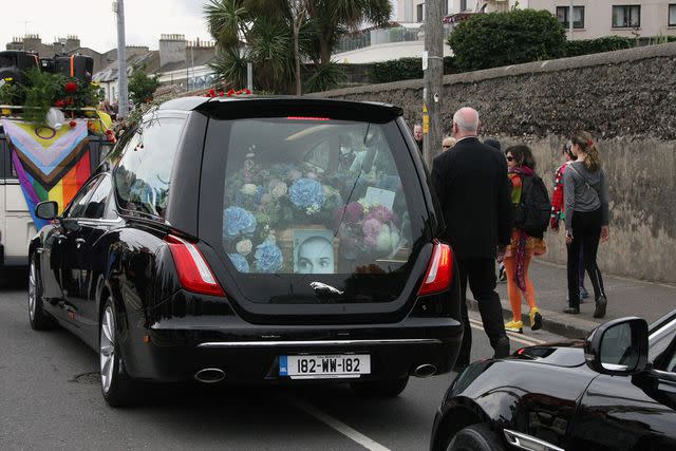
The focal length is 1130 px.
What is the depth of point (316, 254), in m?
6.344
